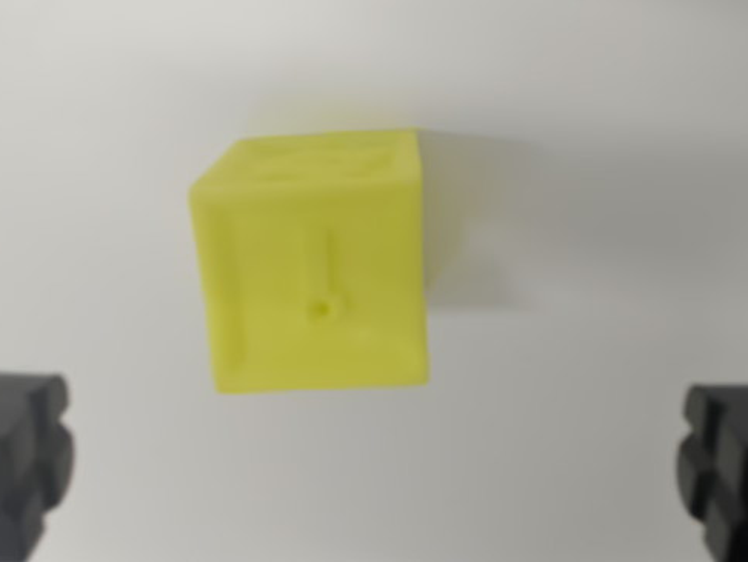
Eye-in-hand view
Does the width of the cube at pixel (307, 222) exceed 10 cm?

no

Tell me how far into the scene the cube at pixel (307, 222) sits, measured from the camera. Tell me briefly.

Around 18.5 cm.

